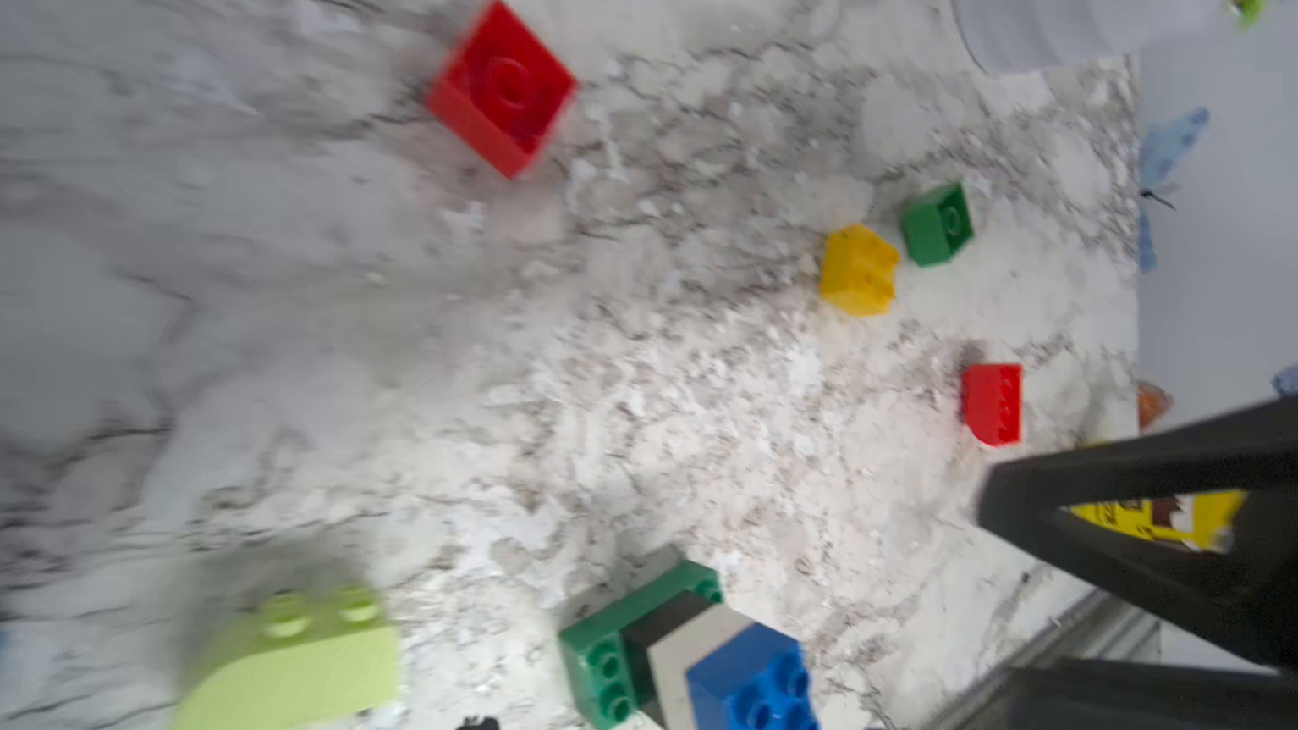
<question>Can you confirm whether the small green brick located at (937, 223) is narrower than 2 centimeters?
A) No
B) Yes</question>
<answer>A) No</answer>
<question>Along the camera's axes, how far is it from the small green brick located at (937, 223) to the yellow brick located at (859, 270) in each of left/right, up/down and forward/back?
A) 5.2 centimeters to the right; 3.2 centimeters up; 3.2 centimeters back
B) 5.2 centimeters to the left; 3.2 centimeters down; 3.2 centimeters back
C) 5.2 centimeters to the right; 3.2 centimeters down; 3.2 centimeters back
D) 5.2 centimeters to the left; 3.2 centimeters up; 3.2 centimeters back</question>
<answer>B) 5.2 centimeters to the left; 3.2 centimeters down; 3.2 centimeters back</answer>
